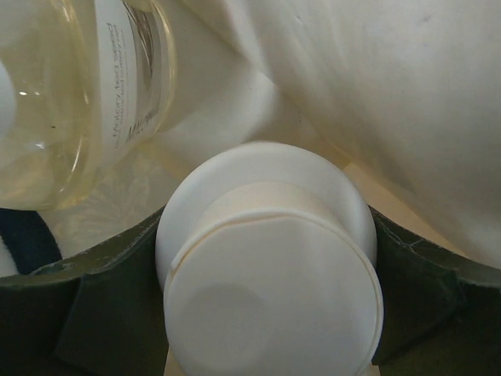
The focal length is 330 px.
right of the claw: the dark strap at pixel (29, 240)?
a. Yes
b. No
b
